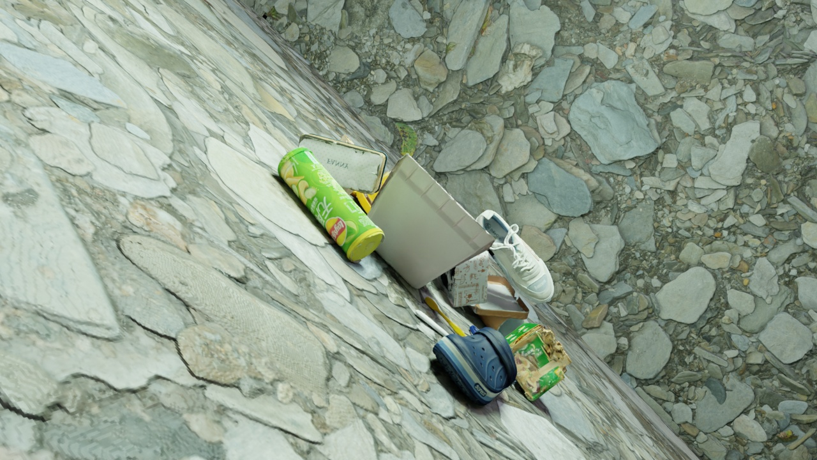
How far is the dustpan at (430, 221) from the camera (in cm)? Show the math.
Edges: (396, 162), (487, 250)
True span across the view ≈ 24.3 cm
Span in pixels = √((487 − 396)² + (250 − 162)²) = 127 px
Focal length ≈ 590 px
Depth = focal length × true span ÷ span in pixels = 590 × 24.3 ÷ 127 = 112.9 cm
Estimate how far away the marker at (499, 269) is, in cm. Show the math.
Edges: (486, 250), (513, 285)
True span across the view ≈ 10.3 cm
Span in pixels = √((513 − 486)² + (285 − 250)²) = 44 px
Depth = focal length × true span ÷ span in pixels = 590 × 10.3 ÷ 44 = 138.1 cm
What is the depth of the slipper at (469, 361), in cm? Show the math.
Edges: (445, 336), (492, 400)
True span across the view ≈ 12.6 cm
Span in pixels = √((492 − 445)² + (400 − 336)²) = 79 px
Depth = focal length × true span ÷ span in pixels = 590 × 12.6 ÷ 79 = 94.1 cm
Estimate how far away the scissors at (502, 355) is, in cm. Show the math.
Edges: (473, 325), (510, 384)
True span across the view ≈ 14.1 cm
Span in pixels = √((510 − 473)² + (384 − 325)²) = 70 px
Depth = focal length × true span ÷ span in pixels = 590 × 14.1 ÷ 70 = 118.8 cm
